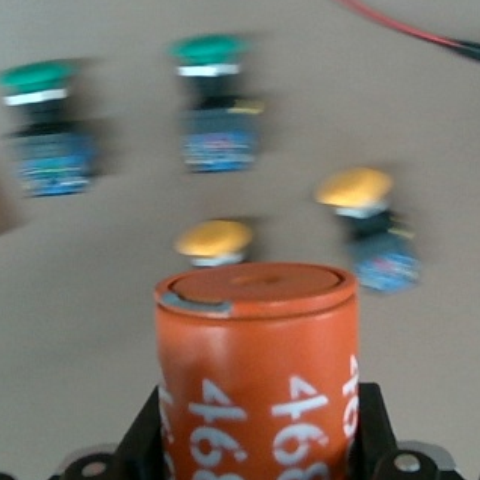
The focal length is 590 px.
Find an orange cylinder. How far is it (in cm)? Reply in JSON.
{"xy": [255, 337], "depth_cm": 11.2}
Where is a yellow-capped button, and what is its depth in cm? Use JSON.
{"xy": [358, 186], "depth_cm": 36.2}
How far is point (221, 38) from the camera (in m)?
0.34
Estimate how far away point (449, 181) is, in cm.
38.7
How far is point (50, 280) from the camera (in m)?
0.41
